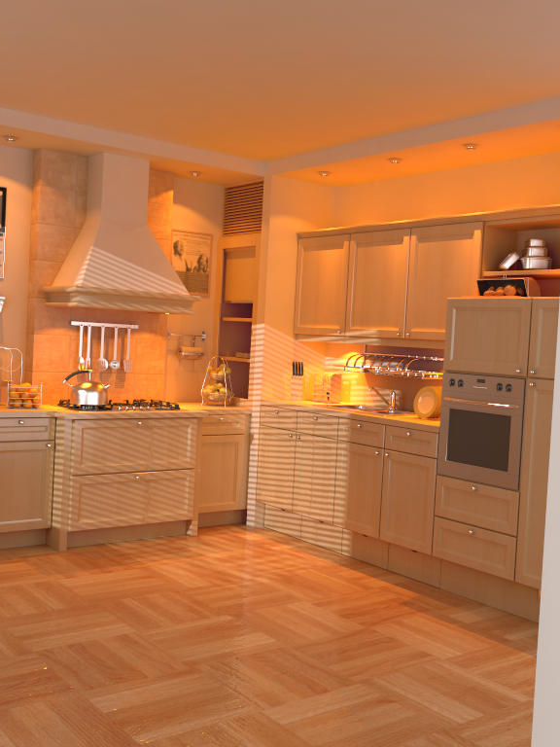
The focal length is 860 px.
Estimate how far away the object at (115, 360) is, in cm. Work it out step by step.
Edge pixels: (114, 327), (114, 370)
Physical size ~ 30.7 cm
Size in pixels = 370 - 327 = 43 px
Depth = focal length * physical size / size in pixels = 860 * 30.7 / 43 = 614.0 cm
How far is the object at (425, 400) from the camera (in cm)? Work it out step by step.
Edge pixels: (427, 386), (427, 418)
Physical size ~ 19.9 cm
Size in pixels = 418 - 386 = 32 px
Depth = focal length * physical size / size in pixels = 860 * 19.9 / 32 = 534.8 cm
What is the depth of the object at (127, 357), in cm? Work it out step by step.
Edge pixels: (127, 328), (128, 372)
Physical size ~ 32.0 cm
Size in pixels = sqrt((128 - 127)**2 + (372 - 328)**2) = 44 px
Depth = focal length * physical size / size in pixels = 860 * 32.0 / 44 = 625.5 cm
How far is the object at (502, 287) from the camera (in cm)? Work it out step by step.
Edge pixels: (472, 286), (539, 287)
Physical size ~ 38.1 cm
Size in pixels = sqrt((539 - 472)**2 + (287 - 286)**2) = 67 px
Depth = focal length * physical size / size in pixels = 860 * 38.1 / 67 = 489.0 cm
